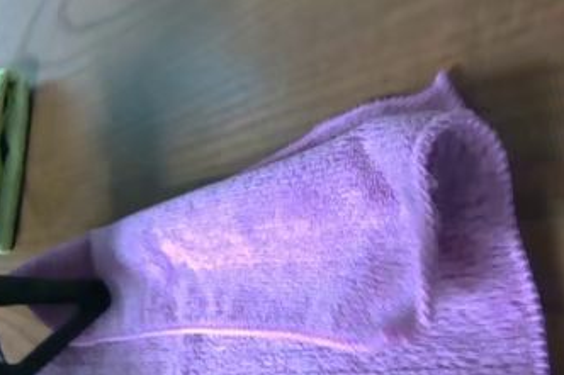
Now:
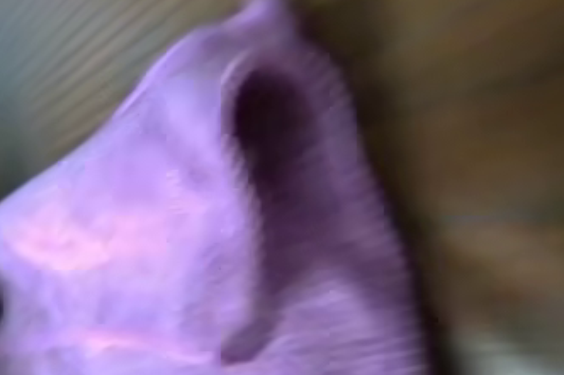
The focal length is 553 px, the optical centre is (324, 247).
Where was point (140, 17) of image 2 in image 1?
[304, 93]
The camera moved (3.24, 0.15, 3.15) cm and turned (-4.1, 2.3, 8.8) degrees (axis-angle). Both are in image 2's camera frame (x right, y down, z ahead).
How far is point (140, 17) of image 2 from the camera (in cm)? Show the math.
In image 1: (304, 93)
Lens distortion: small
Without the rotation = (304, 93) rotated by (4.1, -2.3, -8.8) degrees = (254, 56)
Shift in x = 254 − 140 = 114 px
Pixels from centre = 254 − 324 = -70 px
Depth = (focal length × move right − pixels from centre × move ahead) ÷ shift = (553 × 3.24 − (-70) × 3.15) ÷ 114 = (1791.72 − (-220.5)) ÷ 114 = 2012.22 ÷ 114 = 17.7 cm
